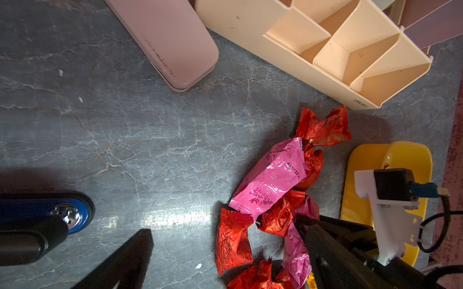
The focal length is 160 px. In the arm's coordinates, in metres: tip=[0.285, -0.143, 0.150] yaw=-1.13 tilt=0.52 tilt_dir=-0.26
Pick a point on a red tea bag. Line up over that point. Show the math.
Red tea bag: pixel (234, 254)
Going straight down, the gripper lands at: (194, 174)
Offset right in the picture: about 0.046 m
Offset up in the picture: about -0.098 m
Picture right, in the arm's axes = (cos(yaw), sin(yaw)) = (cos(-1.13), sin(-1.13)) = (0.427, -0.904)
Picture up, in the arm's axes = (-sin(yaw), cos(yaw)) = (0.904, 0.427)
Move = offset right * picture right + offset up * picture up = 0.046 * (0.427, -0.904) + (-0.098) * (0.904, 0.427) = (-0.069, -0.083) m
New position = tip + move = (0.285, -0.143) + (-0.069, -0.083) = (0.216, -0.226) m
Distance to move = sqrt((-0.069)^2 + (-0.083)^2) = 0.108 m
Lined up to begin with (within 0.02 m)? 0.108 >= 0.02, so no
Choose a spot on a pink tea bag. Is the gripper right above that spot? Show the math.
Pink tea bag: pixel (277, 173)
Going straight down, the gripper lands at: (194, 174)
Offset right in the picture: about 0.102 m
Offset up in the picture: about 0.004 m
Picture right, in the arm's axes = (cos(yaw), sin(yaw)) = (cos(-1.13), sin(-1.13)) = (0.427, -0.904)
Picture up, in the arm's axes = (-sin(yaw), cos(yaw)) = (0.904, 0.427)
Move = offset right * picture right + offset up * picture up = 0.102 * (0.427, -0.904) + 0.004 * (0.904, 0.427) = (0.047, -0.090) m
New position = tip + move = (0.285, -0.143) + (0.047, -0.090) = (0.332, -0.233) m
Distance to move = sqrt(0.047^2 + (-0.090)^2) = 0.102 m
Lined up (within 0.02 m)? 0.102 >= 0.02, so no
